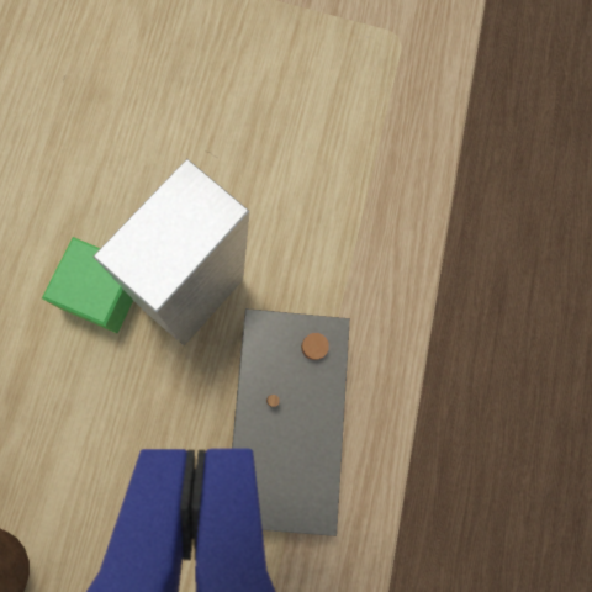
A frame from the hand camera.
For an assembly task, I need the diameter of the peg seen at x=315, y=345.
1.3 cm.
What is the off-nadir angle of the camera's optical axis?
12 degrees.
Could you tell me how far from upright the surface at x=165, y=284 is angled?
90 degrees.
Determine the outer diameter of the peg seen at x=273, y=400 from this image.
0.5 cm.
